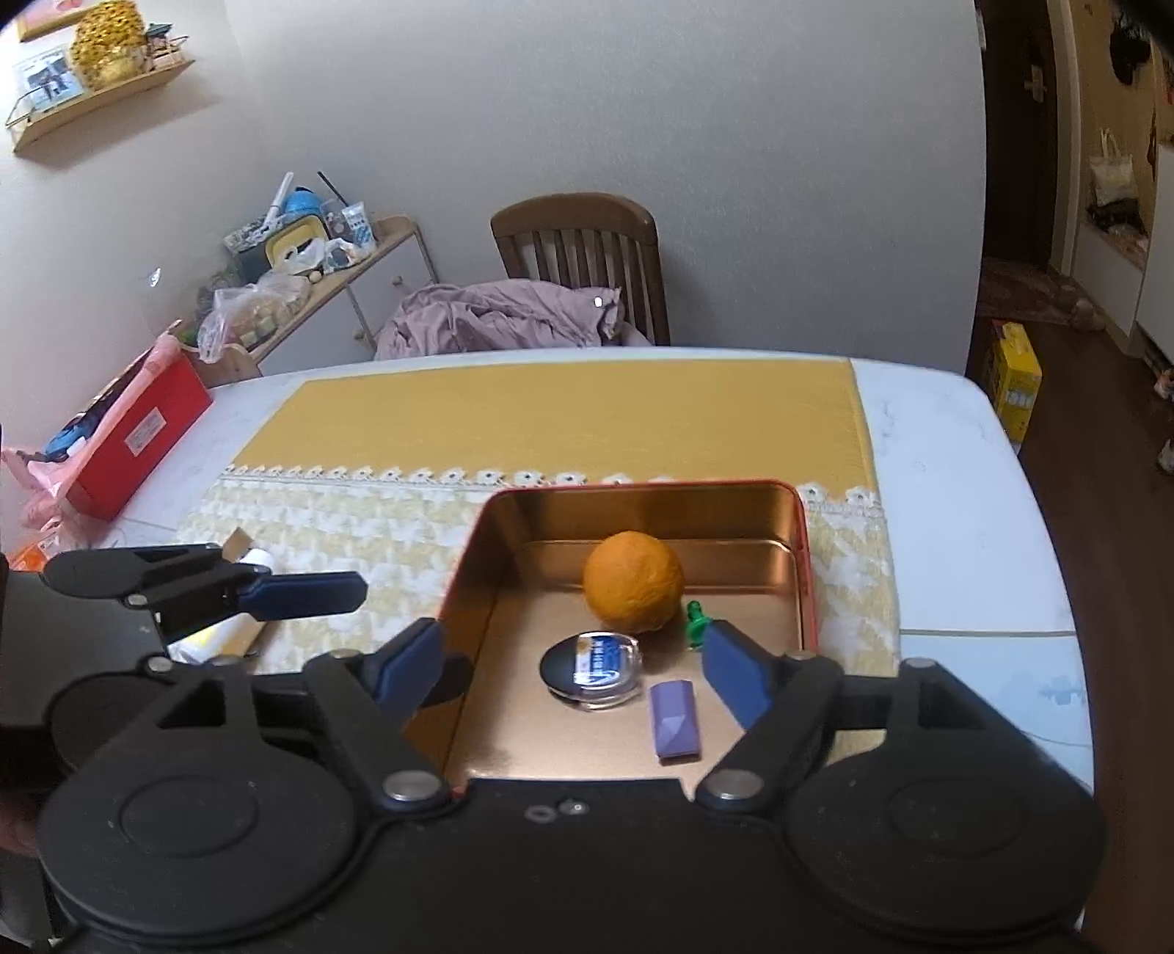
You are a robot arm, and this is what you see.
Operator: What does the orange measure across (millimetres)? Digits only.
Robot: 51
Operator: How far does the orange lie from the point of view of this shot (millimetres)? Digits only.
Robot: 267
Operator: Camera distance of the yellow cloth @ 789,419 (millimetres)? Digits only.
Robot: 403
Operator: Say the depth of the red box. I need it in millimetres. Digits only.
Robot: 689
